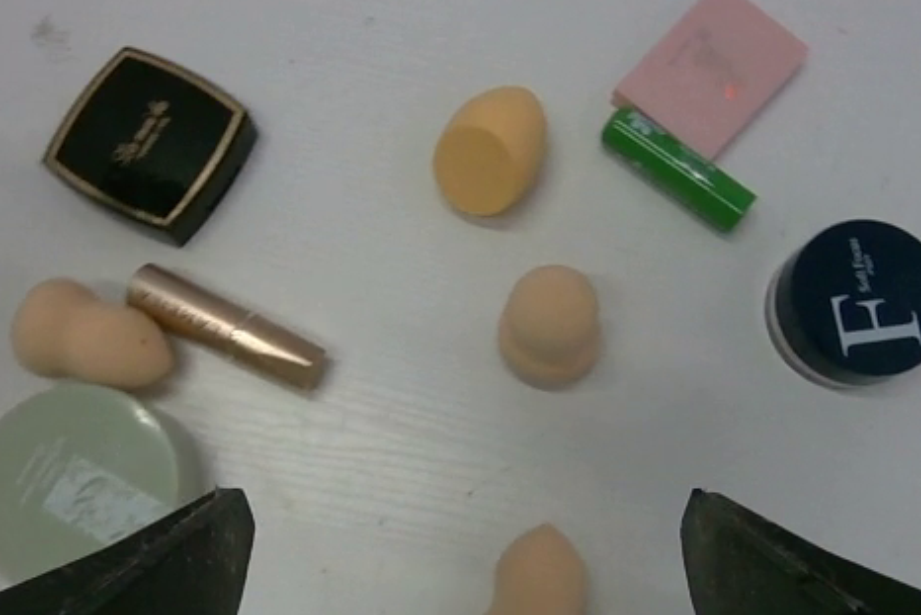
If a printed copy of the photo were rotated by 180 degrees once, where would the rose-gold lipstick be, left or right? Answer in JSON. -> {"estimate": "right"}
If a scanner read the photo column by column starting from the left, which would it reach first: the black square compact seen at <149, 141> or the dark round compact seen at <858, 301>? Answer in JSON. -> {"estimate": "the black square compact"}
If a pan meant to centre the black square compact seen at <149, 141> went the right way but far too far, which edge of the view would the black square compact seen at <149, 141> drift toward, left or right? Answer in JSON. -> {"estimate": "right"}
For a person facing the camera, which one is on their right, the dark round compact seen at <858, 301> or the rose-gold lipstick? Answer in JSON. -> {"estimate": "the rose-gold lipstick"}
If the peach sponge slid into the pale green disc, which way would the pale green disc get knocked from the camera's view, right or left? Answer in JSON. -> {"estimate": "left"}
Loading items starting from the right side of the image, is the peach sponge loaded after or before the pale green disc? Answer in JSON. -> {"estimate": "before"}
